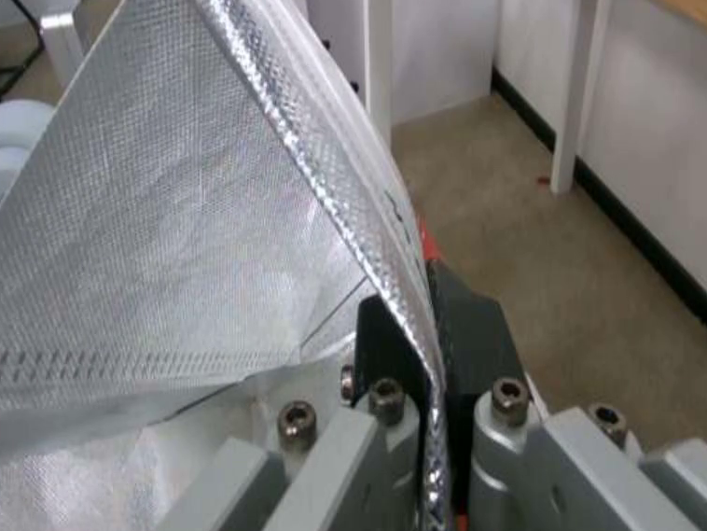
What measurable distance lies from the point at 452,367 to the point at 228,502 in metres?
0.052

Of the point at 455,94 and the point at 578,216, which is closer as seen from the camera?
the point at 578,216

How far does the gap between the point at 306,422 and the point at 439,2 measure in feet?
4.704

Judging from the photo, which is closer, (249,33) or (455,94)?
(249,33)

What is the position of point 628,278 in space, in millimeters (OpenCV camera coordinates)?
(640, 23, 1015)

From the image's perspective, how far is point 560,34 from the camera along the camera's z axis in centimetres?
118.8

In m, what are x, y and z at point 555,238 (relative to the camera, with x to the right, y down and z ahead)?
(0.511, -0.051, 1.118)

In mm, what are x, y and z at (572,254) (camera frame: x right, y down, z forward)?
(537, -21, 1081)

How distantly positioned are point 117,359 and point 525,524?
13.4cm

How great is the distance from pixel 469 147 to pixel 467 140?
29 mm

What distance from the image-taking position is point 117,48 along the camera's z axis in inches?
4.61

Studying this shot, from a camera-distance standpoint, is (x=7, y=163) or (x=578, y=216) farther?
(x=578, y=216)

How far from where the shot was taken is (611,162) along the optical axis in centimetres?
110.1

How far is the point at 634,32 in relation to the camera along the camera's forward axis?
947mm

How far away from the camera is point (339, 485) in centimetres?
7.1

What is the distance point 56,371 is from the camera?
5.77 inches

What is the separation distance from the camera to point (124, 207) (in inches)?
5.39

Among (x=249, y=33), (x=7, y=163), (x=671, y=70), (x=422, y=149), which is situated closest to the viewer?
(x=249, y=33)

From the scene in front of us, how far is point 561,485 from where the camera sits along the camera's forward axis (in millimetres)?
74

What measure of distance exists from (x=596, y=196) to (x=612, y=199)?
0.177ft

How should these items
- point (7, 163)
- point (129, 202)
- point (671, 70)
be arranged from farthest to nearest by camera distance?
point (671, 70) > point (7, 163) > point (129, 202)

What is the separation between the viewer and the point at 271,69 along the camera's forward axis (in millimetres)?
95

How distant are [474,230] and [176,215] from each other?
109.8 centimetres
